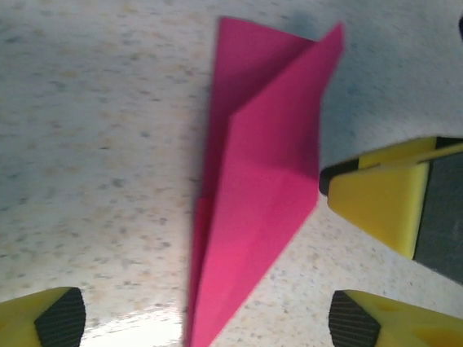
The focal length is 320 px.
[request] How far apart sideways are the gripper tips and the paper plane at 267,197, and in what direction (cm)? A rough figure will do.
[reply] 3 centimetres to the right or so.
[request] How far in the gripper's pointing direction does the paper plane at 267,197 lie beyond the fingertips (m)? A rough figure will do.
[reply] Something like 0.08 metres.
